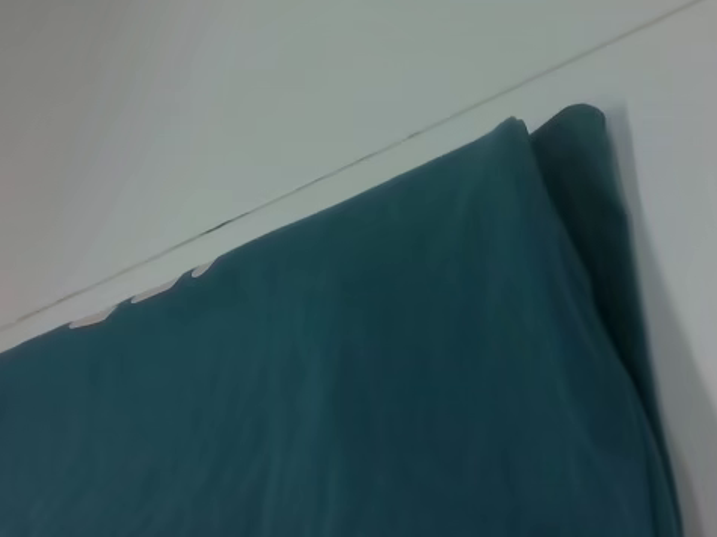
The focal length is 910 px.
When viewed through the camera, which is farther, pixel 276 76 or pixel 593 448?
pixel 276 76

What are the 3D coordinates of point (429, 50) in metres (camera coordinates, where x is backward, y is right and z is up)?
(-0.435, 0.034, 0.104)

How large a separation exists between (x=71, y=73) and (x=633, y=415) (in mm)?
551

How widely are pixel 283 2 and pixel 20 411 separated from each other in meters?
0.279

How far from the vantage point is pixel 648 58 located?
13.66 inches

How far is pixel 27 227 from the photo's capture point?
1.927 ft

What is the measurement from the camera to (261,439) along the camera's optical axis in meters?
0.352

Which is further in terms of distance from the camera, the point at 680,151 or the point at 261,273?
the point at 261,273

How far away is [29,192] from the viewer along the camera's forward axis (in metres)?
0.616

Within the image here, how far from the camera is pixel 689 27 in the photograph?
0.343m

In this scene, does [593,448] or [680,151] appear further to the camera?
[680,151]

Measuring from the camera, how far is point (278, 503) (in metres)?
0.329

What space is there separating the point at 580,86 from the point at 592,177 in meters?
0.053

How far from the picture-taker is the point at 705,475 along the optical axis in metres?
0.250

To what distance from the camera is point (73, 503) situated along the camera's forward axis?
40.2 cm

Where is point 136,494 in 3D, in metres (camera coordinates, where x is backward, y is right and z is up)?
(-0.380, -0.091, -0.092)

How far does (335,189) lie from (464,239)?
0.093m

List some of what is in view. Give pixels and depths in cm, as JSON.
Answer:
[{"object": "shirt", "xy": [325, 421], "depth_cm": 33.5}]
